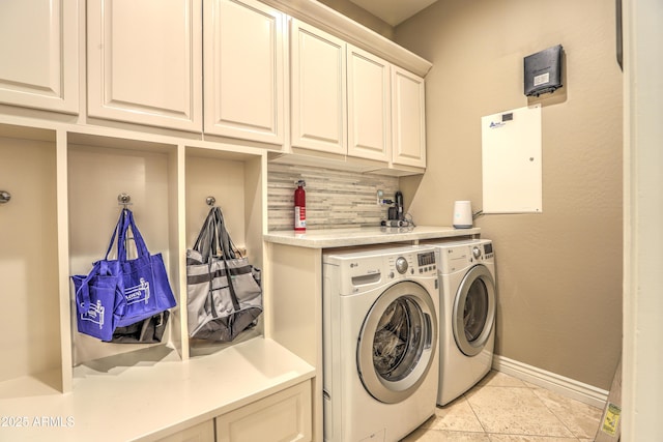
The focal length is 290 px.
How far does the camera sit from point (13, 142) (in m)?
1.28

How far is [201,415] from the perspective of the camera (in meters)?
1.05

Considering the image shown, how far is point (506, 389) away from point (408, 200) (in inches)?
63.8

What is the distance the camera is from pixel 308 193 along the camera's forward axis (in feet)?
7.36

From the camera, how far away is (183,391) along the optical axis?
46.7 inches

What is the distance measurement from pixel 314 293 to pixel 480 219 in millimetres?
1571

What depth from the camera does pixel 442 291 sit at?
1.70 m

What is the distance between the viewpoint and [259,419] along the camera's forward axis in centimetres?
120

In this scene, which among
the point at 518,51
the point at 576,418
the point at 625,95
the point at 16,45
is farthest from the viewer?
the point at 518,51

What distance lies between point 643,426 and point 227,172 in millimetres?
1887

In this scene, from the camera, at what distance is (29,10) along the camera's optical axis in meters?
1.09

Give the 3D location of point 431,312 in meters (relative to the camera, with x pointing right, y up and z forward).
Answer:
(0.53, -0.49, 1.56)

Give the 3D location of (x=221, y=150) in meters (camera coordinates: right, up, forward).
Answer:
(-0.59, 0.37, 1.55)

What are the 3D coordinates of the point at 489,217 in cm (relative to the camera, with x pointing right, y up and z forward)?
(120, 2, 221)

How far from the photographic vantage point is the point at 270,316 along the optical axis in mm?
1705

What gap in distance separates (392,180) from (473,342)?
154 cm

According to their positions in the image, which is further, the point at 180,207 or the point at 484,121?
the point at 484,121

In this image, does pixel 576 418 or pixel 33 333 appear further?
pixel 576 418

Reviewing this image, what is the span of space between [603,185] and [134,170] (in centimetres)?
265

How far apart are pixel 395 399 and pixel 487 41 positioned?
2.49 meters

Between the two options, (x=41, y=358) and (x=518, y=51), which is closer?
(x=41, y=358)

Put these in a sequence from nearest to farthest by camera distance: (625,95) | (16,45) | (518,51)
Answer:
(625,95) → (16,45) → (518,51)

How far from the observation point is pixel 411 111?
8.14ft
